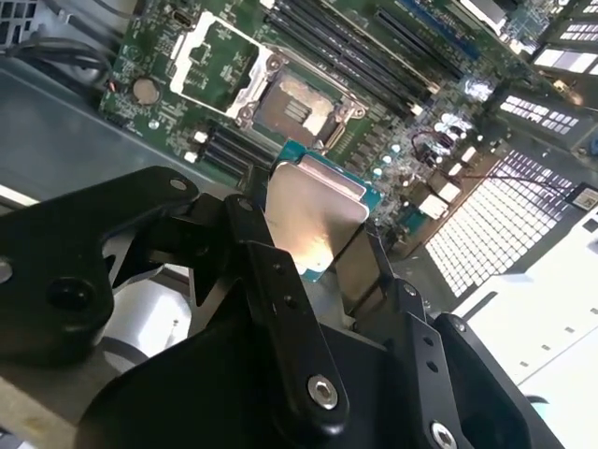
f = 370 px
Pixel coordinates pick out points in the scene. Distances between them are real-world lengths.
How much is the distance from pixel column 567, row 133 to pixel column 410, row 394? No need to be exact.
Answer: 247 millimeters
What's the depth to pixel column 234, row 277? No need to be exact.
Answer: 89 millimeters
At what distance from the camera does the cpu at column 311, row 222 appear? No need to be exact.
Answer: 147 millimeters
Camera-to-pixel column 284, row 360 range? No need to be exact.
Answer: 64 millimeters
